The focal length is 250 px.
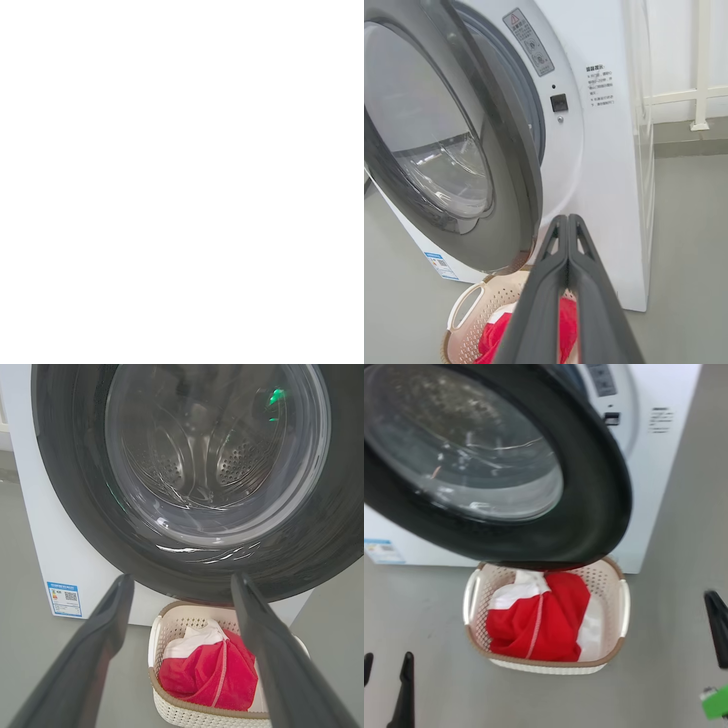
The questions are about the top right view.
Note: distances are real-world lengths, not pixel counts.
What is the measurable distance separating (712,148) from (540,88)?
34.66 inches

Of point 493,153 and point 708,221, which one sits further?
point 708,221

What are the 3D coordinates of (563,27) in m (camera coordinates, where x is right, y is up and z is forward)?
(0.019, 0.170, 0.270)

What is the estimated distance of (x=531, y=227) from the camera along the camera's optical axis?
0.27 metres

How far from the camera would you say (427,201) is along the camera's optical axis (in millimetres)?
505

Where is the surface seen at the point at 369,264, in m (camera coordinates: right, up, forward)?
(-0.661, -0.311, 0.947)

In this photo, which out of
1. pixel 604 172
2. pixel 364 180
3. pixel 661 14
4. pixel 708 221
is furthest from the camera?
pixel 364 180

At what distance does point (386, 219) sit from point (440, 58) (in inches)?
49.82

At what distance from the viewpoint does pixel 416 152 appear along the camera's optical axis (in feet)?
1.64

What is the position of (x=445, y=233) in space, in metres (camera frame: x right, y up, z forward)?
(-0.194, -0.100, 0.487)

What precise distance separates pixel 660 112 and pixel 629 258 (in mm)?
867

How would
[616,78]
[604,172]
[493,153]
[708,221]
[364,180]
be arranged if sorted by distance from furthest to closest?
[364,180] > [708,221] > [604,172] > [616,78] > [493,153]

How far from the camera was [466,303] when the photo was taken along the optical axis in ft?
2.12

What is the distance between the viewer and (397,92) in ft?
1.38

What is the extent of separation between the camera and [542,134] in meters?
0.37

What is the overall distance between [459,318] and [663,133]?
3.207 ft

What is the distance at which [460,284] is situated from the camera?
725mm

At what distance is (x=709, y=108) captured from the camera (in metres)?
1.05

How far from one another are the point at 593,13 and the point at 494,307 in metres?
0.55

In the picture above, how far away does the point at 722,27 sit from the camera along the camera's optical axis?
85.1 cm

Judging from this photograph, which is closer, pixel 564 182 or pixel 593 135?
pixel 593 135

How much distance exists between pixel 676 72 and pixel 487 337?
3.598 feet
